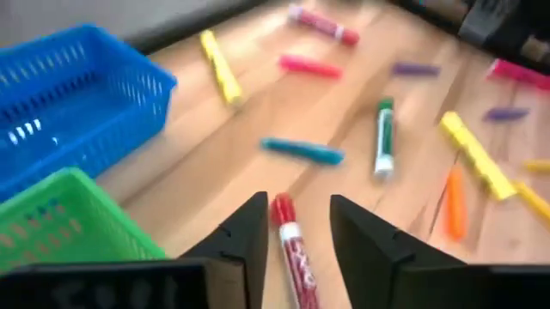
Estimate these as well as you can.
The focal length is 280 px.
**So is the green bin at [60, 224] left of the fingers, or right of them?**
Left, that's it.

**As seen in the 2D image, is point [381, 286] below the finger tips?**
Yes.

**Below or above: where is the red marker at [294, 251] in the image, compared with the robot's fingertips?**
In the image, the red marker at [294, 251] is below the robot's fingertips.

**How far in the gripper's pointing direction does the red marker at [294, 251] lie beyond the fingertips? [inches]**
3.1 inches forward.

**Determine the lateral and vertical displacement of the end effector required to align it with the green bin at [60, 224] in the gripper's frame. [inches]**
You'd move 6.0 inches left and 1.8 inches down.

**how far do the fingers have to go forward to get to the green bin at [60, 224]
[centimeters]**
About 5.6 centimeters.

